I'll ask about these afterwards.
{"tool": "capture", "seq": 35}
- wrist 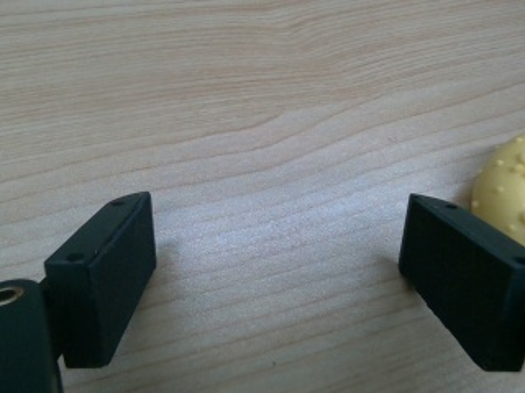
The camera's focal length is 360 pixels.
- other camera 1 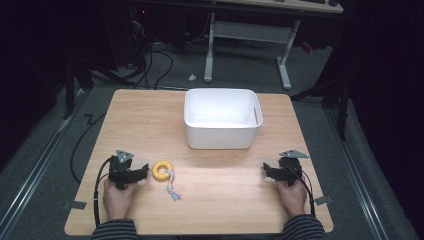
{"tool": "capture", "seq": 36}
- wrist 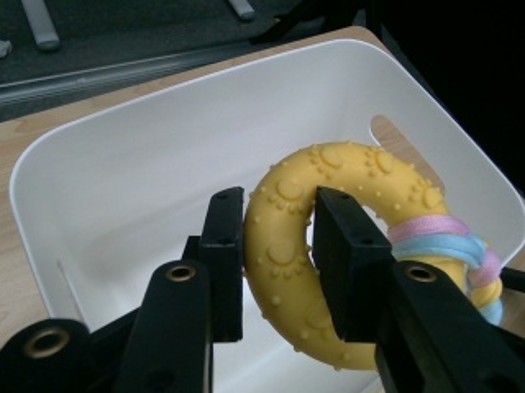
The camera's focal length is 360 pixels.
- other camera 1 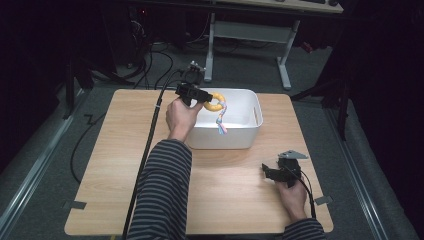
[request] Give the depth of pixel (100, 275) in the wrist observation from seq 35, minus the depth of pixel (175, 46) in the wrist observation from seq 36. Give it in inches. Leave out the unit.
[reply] -48.6
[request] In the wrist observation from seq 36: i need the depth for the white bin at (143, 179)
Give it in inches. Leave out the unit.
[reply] 10.1
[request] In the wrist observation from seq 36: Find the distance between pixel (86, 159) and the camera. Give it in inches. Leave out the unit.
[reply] 7.9
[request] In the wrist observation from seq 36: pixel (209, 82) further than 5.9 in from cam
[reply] Yes.
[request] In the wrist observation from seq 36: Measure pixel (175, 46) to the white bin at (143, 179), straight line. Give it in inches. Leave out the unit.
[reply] 47.1
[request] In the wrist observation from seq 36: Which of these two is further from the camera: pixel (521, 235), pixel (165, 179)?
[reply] pixel (165, 179)
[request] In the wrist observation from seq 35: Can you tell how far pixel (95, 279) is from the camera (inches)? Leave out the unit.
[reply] 2.4
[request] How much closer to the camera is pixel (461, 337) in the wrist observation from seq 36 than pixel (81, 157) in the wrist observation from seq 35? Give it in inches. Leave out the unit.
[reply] 2.5
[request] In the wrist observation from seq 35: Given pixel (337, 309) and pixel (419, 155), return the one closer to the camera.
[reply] pixel (337, 309)
